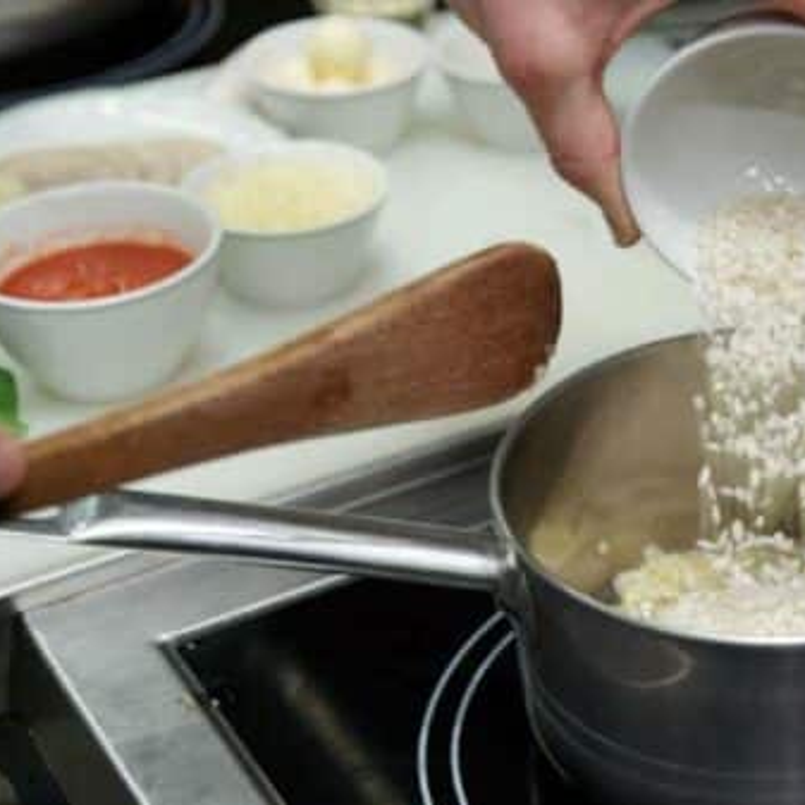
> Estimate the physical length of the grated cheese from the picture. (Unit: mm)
about 65 mm
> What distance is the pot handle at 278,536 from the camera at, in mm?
about 746 mm
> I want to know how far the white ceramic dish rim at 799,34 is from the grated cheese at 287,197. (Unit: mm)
about 295 mm
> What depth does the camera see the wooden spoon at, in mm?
about 770 mm
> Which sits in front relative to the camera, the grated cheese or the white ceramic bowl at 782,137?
the white ceramic bowl
